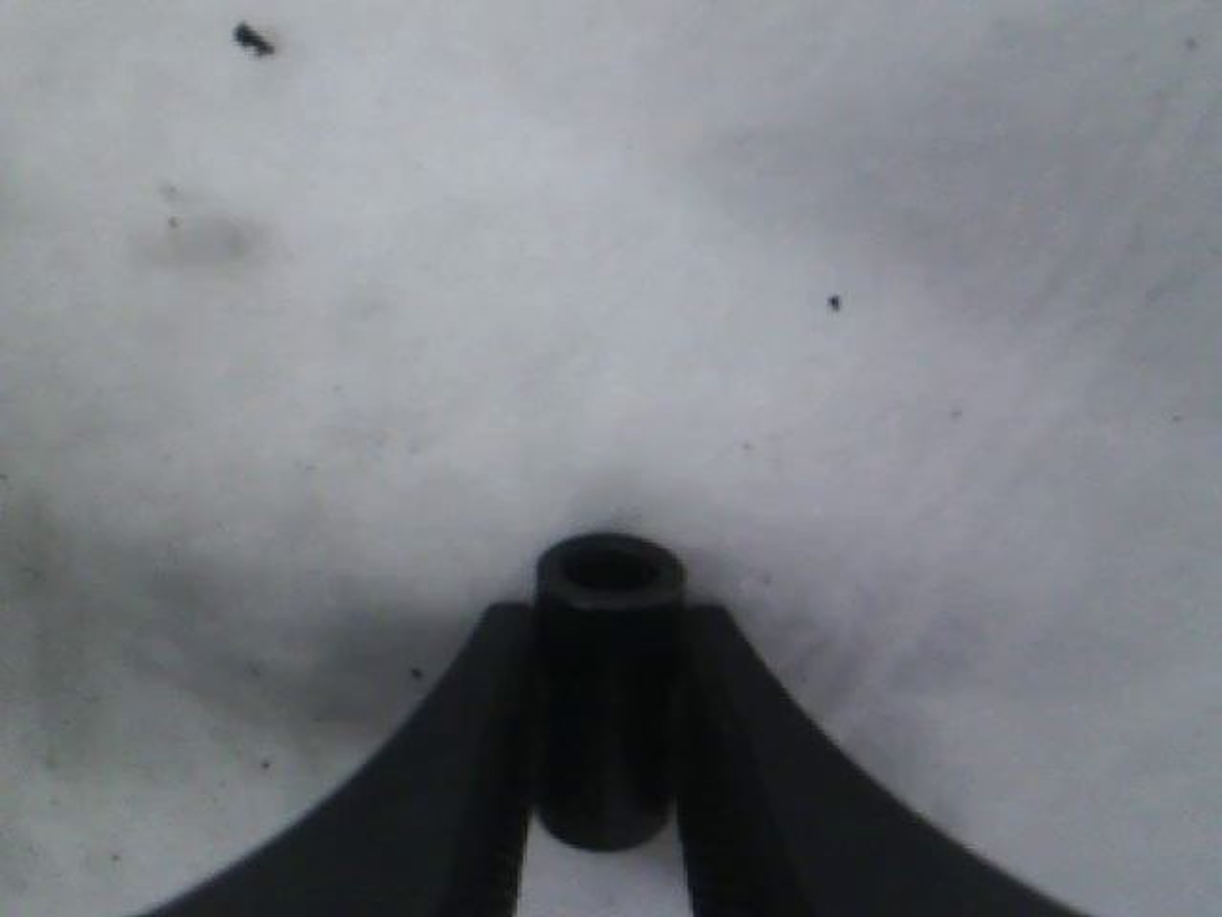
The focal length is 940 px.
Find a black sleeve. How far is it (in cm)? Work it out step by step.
Pixel: (608, 669)
Edge pixels: (602, 851), (612, 534)
Apparent span = sqrt((612 - 602)**2 + (851 - 534)**2) = 317 px
Actual span ~ 3.7 cm
Distance = focal length * actual span / apparent span = 940 * 3.7 / 317 = 11.0 cm
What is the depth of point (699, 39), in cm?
10.2
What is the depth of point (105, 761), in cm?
13.4
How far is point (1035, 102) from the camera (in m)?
0.103
